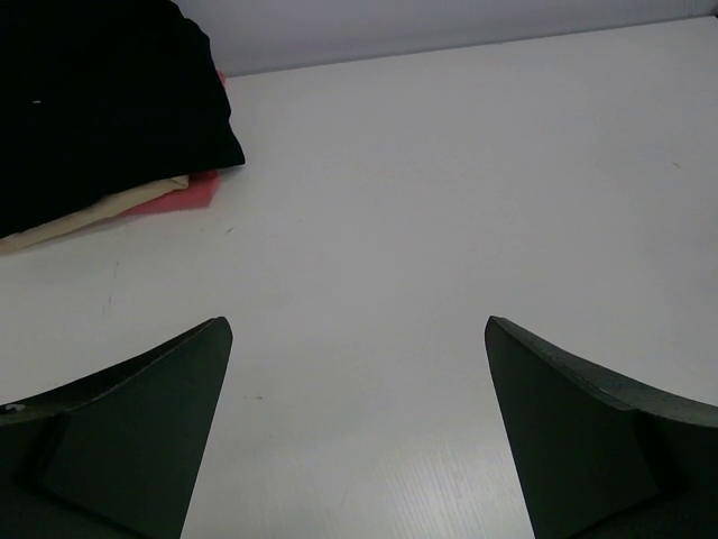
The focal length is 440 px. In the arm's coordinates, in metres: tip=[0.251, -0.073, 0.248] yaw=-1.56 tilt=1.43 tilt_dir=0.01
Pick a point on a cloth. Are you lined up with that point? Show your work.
Cloth: at (116, 106)
Where the gripper would land if lowered vertically: (352, 451)
Offset right in the image ≈ -0.244 m
Offset up in the image ≈ 0.312 m
Image right, in the arm's axes = (cos(yaw), sin(yaw)) = (cos(-1.56), sin(-1.56)) = (0.011, -1.000)
Image up, in the arm's axes = (-sin(yaw), cos(yaw)) = (1.000, 0.011)
Move = offset right × image right + offset up × image up = -0.244 × (0.011, -1.000) + 0.312 × (1.000, 0.011) = (0.309, 0.247) m
Target = tip + move = (0.251, -0.073) + (0.309, 0.247) = (0.560, 0.174) m
Length of the move = √(0.309² + 0.247²) = 0.396 m
Lined up (within 0.02 m)? 0.396 ≥ 0.02, so no
